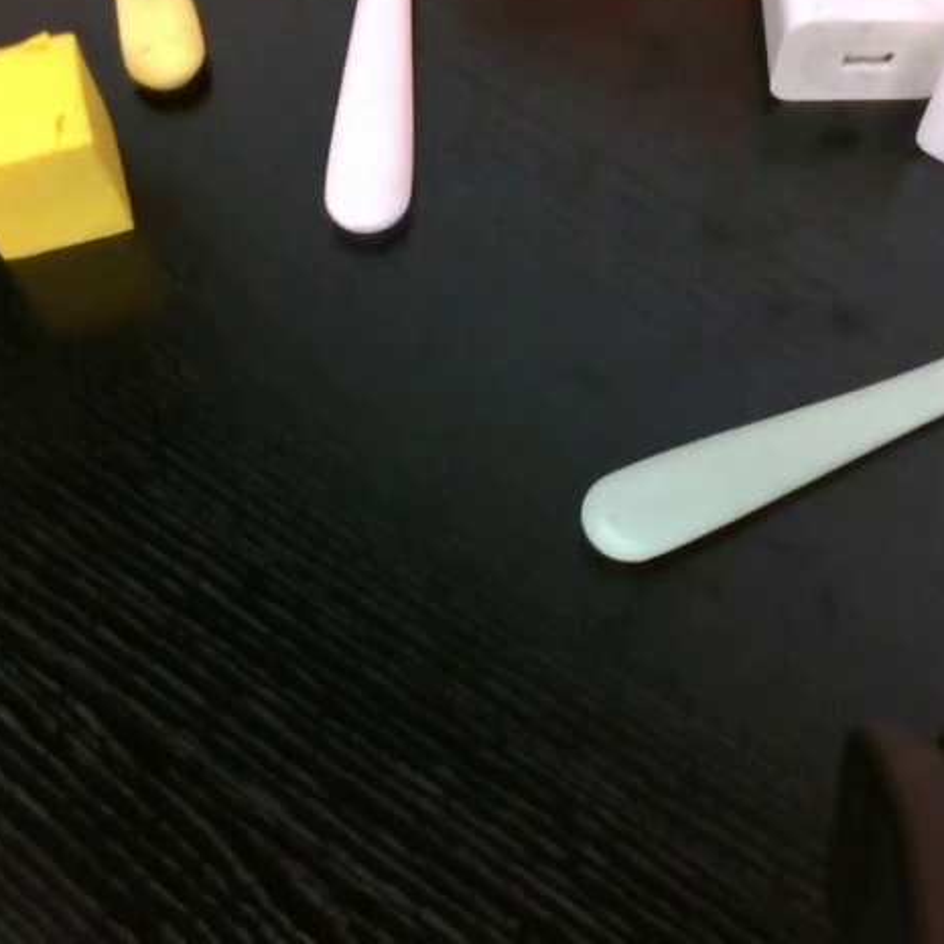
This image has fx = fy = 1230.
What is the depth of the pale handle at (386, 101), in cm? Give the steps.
Actual size ≈ 2.0 cm
Edges: (340, 101), (413, 101)
Size in the image = 413 − 340 = 73 px
Distance from the camera = focal length × actual size / size in the image = 1230 × 2.0 / 73 = 33.7 cm
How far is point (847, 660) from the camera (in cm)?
27.6
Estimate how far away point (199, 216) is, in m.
0.332
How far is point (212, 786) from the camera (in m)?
0.271
